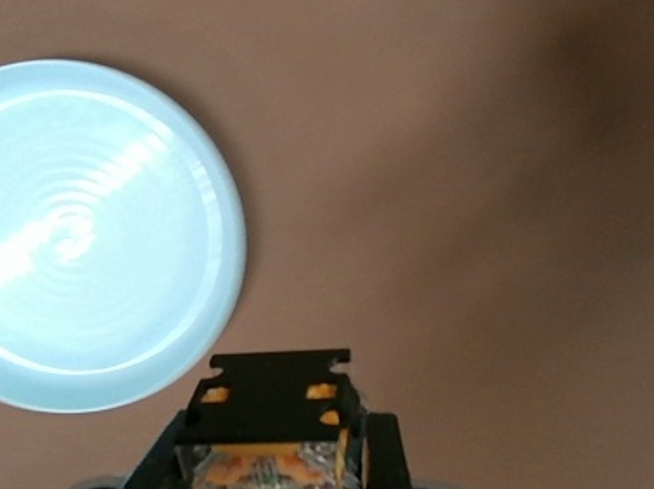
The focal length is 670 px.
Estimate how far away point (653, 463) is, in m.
0.401
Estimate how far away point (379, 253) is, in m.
0.370
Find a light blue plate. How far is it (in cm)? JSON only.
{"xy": [59, 227], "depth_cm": 34.8}
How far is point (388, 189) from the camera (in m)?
0.365
